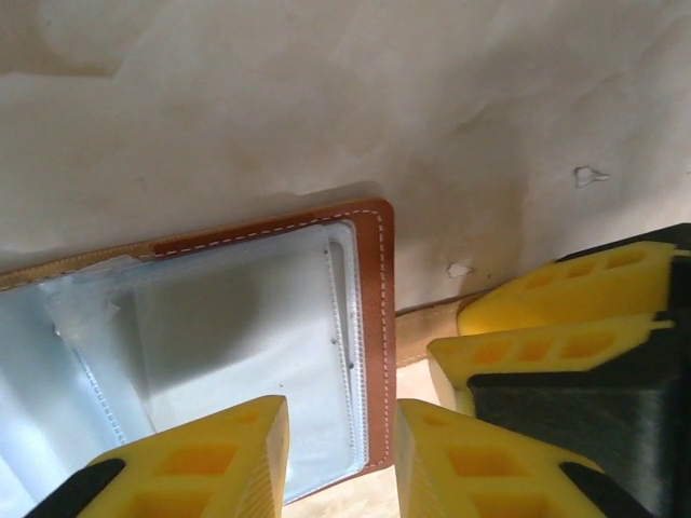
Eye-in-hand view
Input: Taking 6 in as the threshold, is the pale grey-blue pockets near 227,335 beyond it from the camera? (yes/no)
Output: no
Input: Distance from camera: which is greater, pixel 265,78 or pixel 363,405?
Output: pixel 363,405
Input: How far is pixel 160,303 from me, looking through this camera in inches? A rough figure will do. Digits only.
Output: 4
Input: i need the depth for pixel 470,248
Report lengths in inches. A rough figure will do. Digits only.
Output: 5
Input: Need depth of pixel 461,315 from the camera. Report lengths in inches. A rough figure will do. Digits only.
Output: 6
